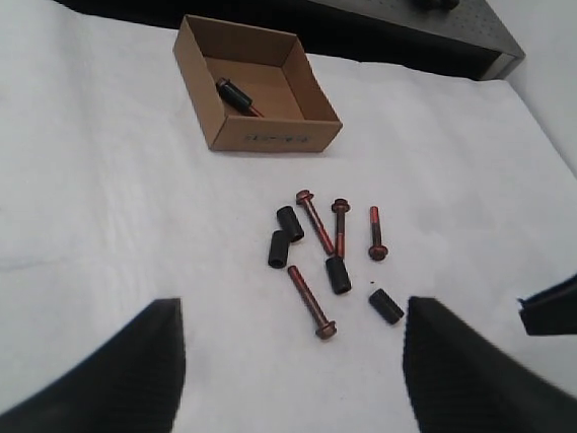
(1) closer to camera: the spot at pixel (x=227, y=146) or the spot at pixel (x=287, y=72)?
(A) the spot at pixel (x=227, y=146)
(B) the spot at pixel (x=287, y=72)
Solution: (A) the spot at pixel (x=227, y=146)
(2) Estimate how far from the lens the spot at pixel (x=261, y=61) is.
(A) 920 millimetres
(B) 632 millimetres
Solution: (B) 632 millimetres
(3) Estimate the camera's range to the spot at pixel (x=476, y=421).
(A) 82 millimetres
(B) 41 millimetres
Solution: (A) 82 millimetres
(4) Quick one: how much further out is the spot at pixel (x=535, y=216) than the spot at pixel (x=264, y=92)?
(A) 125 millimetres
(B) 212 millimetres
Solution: (A) 125 millimetres
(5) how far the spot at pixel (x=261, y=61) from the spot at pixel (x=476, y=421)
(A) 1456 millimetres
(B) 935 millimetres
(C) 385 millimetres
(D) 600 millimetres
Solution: (D) 600 millimetres
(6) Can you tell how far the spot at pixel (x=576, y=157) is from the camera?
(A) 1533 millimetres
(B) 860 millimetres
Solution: (B) 860 millimetres
